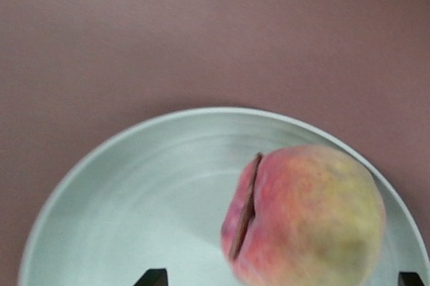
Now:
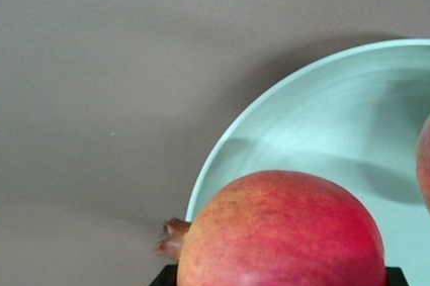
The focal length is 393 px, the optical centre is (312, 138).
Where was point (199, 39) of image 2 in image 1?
[92, 82]
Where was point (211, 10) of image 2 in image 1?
[107, 60]
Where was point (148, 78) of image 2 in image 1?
[41, 107]
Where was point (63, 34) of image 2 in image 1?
out of view
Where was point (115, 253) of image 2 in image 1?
out of view
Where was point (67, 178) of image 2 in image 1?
out of view
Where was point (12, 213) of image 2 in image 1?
out of view
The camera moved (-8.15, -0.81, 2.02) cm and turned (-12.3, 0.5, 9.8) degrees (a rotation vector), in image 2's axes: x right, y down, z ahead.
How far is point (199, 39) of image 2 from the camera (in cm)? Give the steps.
Match in image 1: (92, 82)
Lens distortion: small
With the camera's turn undone = (92, 82) rotated by (12.3, -0.5, -9.8) degrees = (63, 33)
Disparity in x = 63 - 199 = -136 px
Pixels from centre = 63 - 312 = -249 px
Depth = (focal length * move right - pixels from centre * move ahead) / disparity = (393 * (-8.15) - (-249) * 2.02) / (-136) = (-3202.95 - (-502.98)) / (-136) = -2699.97 / (-136) = 19.9 cm
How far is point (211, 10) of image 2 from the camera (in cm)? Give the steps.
Match in image 1: (107, 60)
Lens distortion: small
With the camera's turn undone = (107, 60) rotated by (12.3, -0.5, -9.8) degrees = (72, 7)
Disparity in x = 72 - 211 = -139 px
Pixels from centre = 72 - 312 = -240 px
Depth = (focal length * move right - pixels from centre * move ahead) / disparity = (393 * (-8.15) - (-240) * 2.02) / (-139) = (-3202.95 - (-484.8)) / (-139) = -2718.15 / (-139) = 19.6 cm
